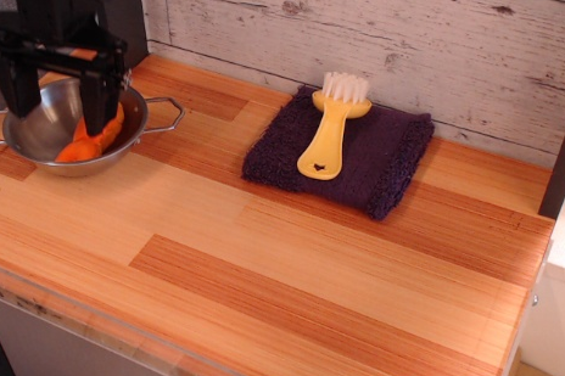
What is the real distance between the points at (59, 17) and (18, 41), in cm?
5.6
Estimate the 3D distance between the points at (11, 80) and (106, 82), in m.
0.067
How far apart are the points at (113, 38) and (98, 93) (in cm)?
3.5
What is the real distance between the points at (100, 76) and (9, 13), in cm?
7.6
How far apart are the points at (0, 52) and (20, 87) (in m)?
0.030
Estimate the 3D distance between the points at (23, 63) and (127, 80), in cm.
7.0
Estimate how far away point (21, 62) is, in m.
0.474
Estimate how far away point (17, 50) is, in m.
0.470
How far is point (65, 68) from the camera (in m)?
0.466
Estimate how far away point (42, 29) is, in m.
0.443
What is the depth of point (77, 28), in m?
0.459
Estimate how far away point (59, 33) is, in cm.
44.2
